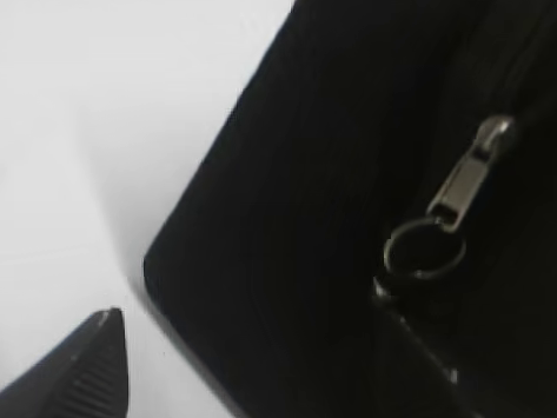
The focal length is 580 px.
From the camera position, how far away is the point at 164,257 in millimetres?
229

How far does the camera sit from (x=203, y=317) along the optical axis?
21.9 cm

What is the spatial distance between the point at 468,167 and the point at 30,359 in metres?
0.15

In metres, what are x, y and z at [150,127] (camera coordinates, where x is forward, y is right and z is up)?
(0.317, -0.071, 0.045)

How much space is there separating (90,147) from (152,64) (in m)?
0.11

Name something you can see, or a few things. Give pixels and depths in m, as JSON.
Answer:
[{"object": "zipper", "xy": [452, 203], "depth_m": 0.180}]

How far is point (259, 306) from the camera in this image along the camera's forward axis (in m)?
0.21

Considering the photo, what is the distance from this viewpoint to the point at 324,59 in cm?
18.5

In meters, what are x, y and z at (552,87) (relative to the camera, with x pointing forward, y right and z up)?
(0.156, 0.071, 0.031)

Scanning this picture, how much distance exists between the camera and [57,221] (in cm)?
24.3

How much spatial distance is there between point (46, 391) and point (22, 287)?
0.14m

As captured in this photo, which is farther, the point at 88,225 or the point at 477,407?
the point at 88,225

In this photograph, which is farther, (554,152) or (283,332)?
(283,332)

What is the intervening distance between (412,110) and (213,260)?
9.1 centimetres

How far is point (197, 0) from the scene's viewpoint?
47.3 centimetres

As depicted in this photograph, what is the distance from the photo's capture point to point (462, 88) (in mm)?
169

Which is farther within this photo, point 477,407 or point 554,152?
point 554,152

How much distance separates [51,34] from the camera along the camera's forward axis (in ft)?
1.19
